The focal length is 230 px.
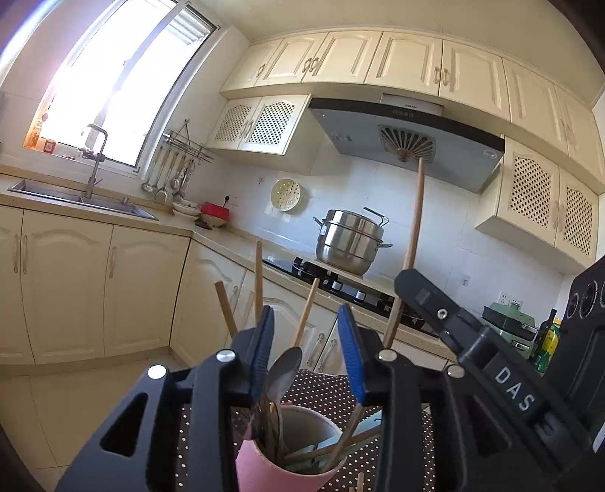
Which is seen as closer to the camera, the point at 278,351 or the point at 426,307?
the point at 426,307

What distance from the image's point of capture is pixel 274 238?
62.19 inches

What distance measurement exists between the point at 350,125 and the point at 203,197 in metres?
1.243

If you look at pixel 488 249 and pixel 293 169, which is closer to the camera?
pixel 488 249

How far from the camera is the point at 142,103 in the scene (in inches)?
40.55

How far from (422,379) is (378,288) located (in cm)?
82.1

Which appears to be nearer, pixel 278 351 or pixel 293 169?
pixel 278 351

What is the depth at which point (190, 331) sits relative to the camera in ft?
3.508

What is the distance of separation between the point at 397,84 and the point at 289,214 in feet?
3.445

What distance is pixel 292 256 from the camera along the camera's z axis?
137.2cm

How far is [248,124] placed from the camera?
137.1 cm

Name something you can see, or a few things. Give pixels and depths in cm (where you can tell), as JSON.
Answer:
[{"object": "dark polka-dot cloth", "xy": [321, 390], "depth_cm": 37.7}, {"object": "pink cup", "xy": [253, 469]}, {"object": "steel pot", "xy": [349, 244], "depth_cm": 98.6}, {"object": "metal spoon", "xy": [285, 372], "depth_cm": 14.4}]

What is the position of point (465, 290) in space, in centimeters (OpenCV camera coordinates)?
(87.9, 20.1, 104.1)

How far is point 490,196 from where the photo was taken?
2.717 feet

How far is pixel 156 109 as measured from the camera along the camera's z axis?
3.765 feet

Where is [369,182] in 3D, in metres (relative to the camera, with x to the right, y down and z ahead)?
(0.393, -0.427, 1.325)

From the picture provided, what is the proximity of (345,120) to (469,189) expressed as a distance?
792mm

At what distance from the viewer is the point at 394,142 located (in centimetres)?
101.8
